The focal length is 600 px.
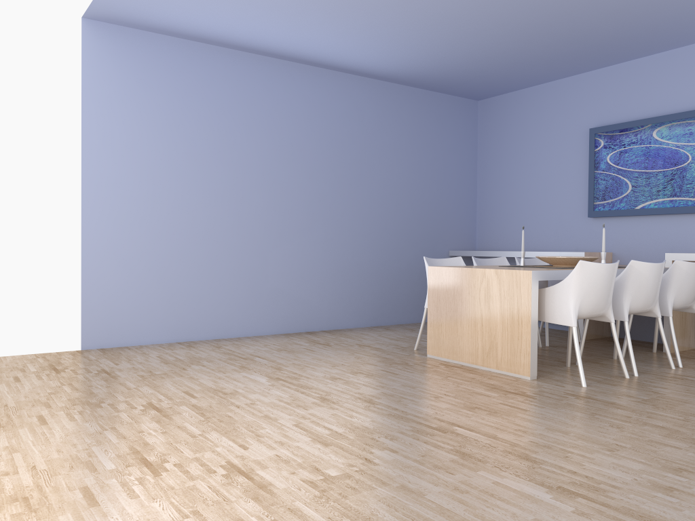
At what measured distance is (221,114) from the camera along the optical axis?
219 inches

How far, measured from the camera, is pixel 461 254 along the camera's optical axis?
7.05 meters

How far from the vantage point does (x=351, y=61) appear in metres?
5.93

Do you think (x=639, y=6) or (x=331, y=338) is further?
(x=331, y=338)

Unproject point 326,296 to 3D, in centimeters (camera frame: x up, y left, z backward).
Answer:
(-37, 22, -624)

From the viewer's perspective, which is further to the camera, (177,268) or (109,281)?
(177,268)

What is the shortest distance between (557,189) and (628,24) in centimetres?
198

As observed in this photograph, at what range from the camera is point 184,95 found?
5355 millimetres

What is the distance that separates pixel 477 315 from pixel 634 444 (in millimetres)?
1761

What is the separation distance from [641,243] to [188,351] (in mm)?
4277

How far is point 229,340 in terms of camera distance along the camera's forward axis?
5.52 meters

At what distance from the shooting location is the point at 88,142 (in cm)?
491

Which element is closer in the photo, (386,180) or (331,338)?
(331,338)

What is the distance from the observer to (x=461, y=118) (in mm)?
7293

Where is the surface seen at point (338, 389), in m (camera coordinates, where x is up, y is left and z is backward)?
(-0.78, 0.06, -3.64)

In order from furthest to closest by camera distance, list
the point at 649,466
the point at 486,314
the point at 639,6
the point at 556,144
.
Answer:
the point at 556,144, the point at 639,6, the point at 486,314, the point at 649,466

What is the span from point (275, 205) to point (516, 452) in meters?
3.88

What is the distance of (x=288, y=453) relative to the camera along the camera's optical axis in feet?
8.16

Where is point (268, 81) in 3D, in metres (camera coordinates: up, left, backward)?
(1.73, 0.76, -5.82)

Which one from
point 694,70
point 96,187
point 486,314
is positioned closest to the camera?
point 486,314

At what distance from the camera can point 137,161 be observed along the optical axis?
5.13 meters

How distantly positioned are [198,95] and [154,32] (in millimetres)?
628

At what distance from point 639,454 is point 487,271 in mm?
1896
